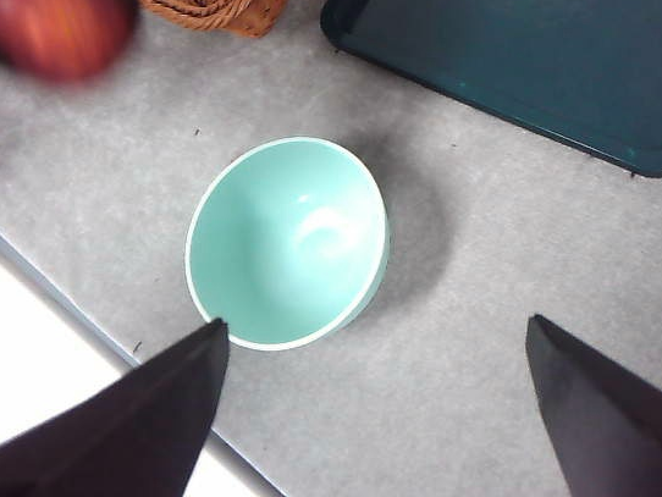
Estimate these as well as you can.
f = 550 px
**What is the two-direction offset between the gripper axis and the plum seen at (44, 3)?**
4.0 inches left, 2.7 inches up

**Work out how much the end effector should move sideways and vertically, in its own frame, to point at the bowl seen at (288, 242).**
2.2 inches left, 2.9 inches down

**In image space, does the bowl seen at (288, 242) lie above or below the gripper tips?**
above

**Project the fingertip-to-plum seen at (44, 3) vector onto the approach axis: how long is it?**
~2.9 inches

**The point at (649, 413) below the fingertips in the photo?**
yes

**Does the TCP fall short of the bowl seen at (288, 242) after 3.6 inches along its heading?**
yes

